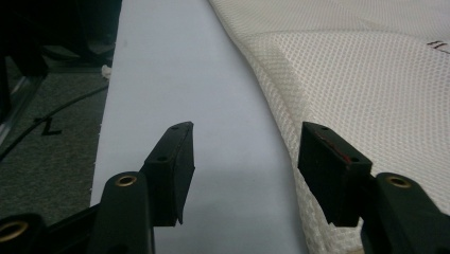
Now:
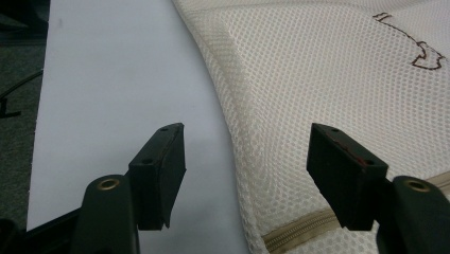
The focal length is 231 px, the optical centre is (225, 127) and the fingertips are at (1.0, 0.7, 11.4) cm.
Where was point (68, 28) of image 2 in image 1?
[131, 48]
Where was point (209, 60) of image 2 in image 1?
[263, 79]
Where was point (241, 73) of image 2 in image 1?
[299, 90]
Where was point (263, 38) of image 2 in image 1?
[316, 60]
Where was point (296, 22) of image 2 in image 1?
[348, 47]
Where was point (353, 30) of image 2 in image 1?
[407, 56]
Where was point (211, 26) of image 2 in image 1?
[266, 48]
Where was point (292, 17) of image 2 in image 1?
[344, 42]
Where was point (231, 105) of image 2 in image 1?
[288, 120]
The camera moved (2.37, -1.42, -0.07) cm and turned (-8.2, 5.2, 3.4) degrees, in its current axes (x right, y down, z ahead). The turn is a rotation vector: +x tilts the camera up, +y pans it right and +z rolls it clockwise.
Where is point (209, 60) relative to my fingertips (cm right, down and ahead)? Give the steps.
In image 1: (263, 79)
Lens distortion: small
With the camera's turn undone = (263, 79) rotated by (8.2, -5.2, -3.4) degrees = (239, 42)
Disparity in x = 239 − 209 = 30 px
Pixels from centre = 239 − 225 = 14 px
Depth = (focal length × move right − pixels from centre × move ahead) ÷ disparity = (231 × 2.37 − 14 × (-0.07)) ÷ 30 = (547.47 − (-0.98)) ÷ 30 = 548.45 ÷ 30 = 18.3 cm
Right of the camera = (x − centre x) × depth ÷ focal length = (209 − 225) × 18.3 ÷ 231 = -1.3 cm
Down from the camera = (y − centre y) × depth ÷ focal length = (60 − 127) × 18.3 ÷ 231 = -5.3 cm
Offset = (right, down, depth) − fingertips = (-1.3, -5.3, 18.3) − (1.0, 0.7, 11.4) = (-2.3, -6.0, 6.9) cm
Is that point where the fingertips would close? no
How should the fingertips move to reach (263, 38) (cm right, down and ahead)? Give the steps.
In image 1: (316, 60)
Lens distortion: small
With the camera's turn undone = (316, 60) rotated by (8.2, -5.2, -3.4) degrees = (292, 20)
Disparity in x = 292 − 263 = 29 px
Pixels from centre = 292 − 225 = 67 px
Depth = (focal length × move right − pixels from centre × move ahead) ÷ disparity = (231 × 2.37 − 67 × (-0.07)) ÷ 29 = (547.47 − (-4.69)) ÷ 29 = 552.16 ÷ 29 = 19.0 cm
Right of the camera = (x − centre x) × depth ÷ focal length = (263 − 225) × 19.0 ÷ 231 = 3.1 cm
Down from the camera = (y − centre y) × depth ÷ focal length = (38 − 127) × 19.0 ÷ 231 = -7.3 cm
Offset = (right, down, depth) − fingertips = (3.1, -7.3, 19.0) − (1.0, 0.7, 11.4) = (2.1, -8.0, 7.6) cm
Is that point where the fingertips would close? no
